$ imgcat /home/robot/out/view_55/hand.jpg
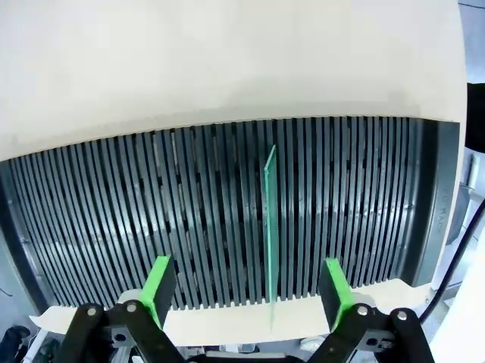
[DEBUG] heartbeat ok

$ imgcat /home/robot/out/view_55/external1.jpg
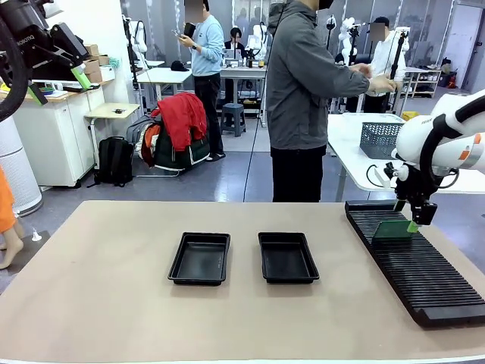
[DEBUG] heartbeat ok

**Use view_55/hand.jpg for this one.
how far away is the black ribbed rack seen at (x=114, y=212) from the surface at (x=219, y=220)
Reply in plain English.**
It comes to 95 mm.

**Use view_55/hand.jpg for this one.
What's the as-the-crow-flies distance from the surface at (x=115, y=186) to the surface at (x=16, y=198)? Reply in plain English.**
Roughly 120 mm in a straight line.

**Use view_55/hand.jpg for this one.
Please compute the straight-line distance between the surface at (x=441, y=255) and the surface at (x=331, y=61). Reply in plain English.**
My estimate is 288 mm.

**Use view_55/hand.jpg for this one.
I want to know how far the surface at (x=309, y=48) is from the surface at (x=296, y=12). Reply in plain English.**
35 mm or so.

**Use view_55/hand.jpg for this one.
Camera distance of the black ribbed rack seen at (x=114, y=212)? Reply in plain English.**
223 mm from the camera.

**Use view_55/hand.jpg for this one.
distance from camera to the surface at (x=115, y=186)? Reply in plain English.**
I'd say 215 mm.

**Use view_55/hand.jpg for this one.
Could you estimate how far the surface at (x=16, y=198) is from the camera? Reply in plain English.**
205 mm or so.

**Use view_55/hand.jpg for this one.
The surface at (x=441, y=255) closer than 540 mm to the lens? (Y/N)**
Y

